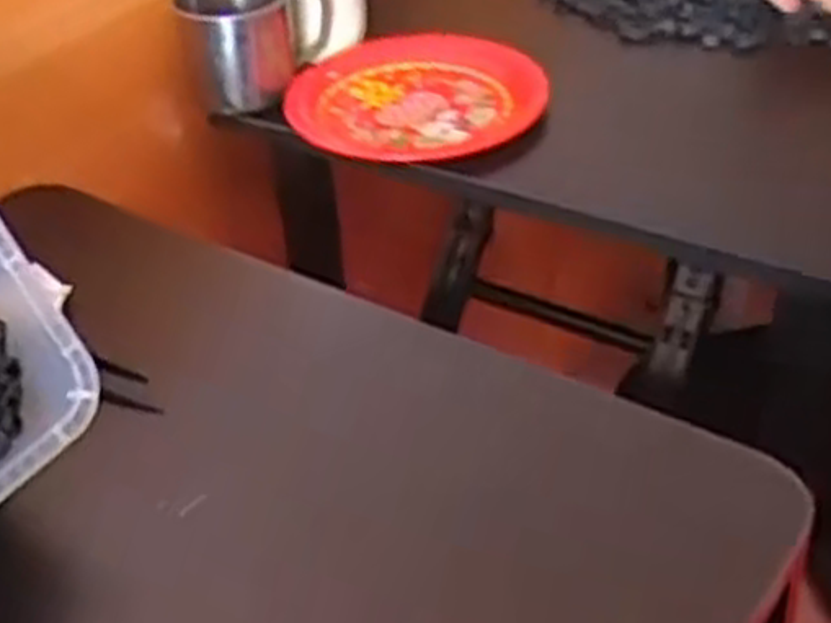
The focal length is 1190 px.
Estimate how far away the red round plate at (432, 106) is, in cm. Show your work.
Endpoints: (282, 99), (550, 99)
Real span ≈ 18.3 cm
Span in pixels = 550 - 282 = 268 px
Depth = focal length * real span / span in pixels = 1190 * 18.3 / 268 = 81.3 cm
